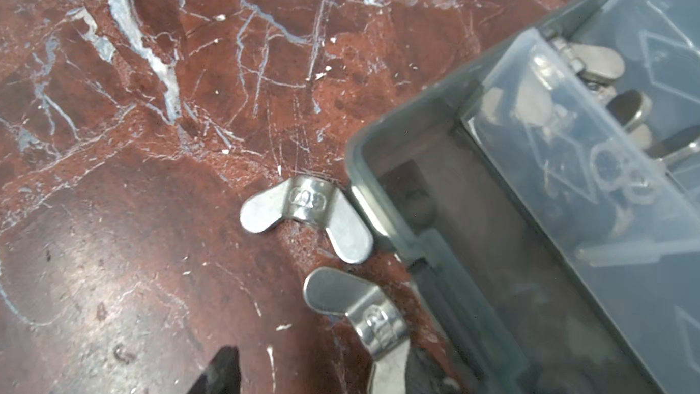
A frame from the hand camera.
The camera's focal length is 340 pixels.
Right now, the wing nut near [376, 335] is 0.034 metres from the gripper tips.
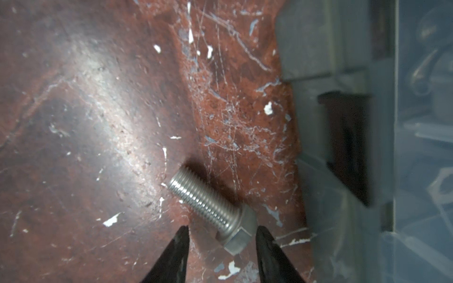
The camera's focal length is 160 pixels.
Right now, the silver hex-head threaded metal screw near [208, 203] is 0.023 metres from the gripper tips.
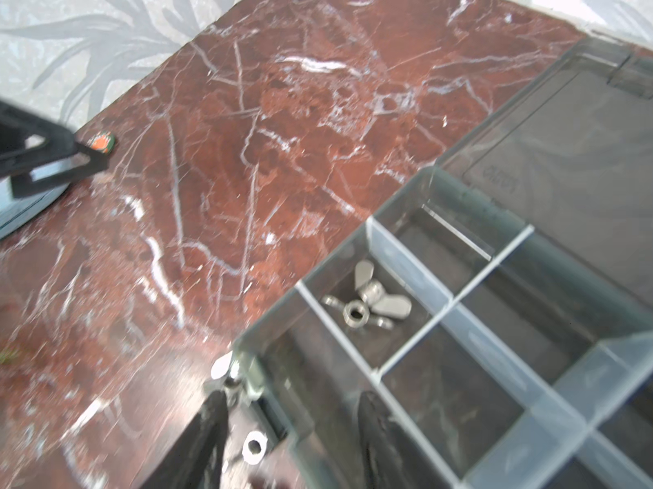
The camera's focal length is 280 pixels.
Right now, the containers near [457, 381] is 0.159 metres from the gripper tips.
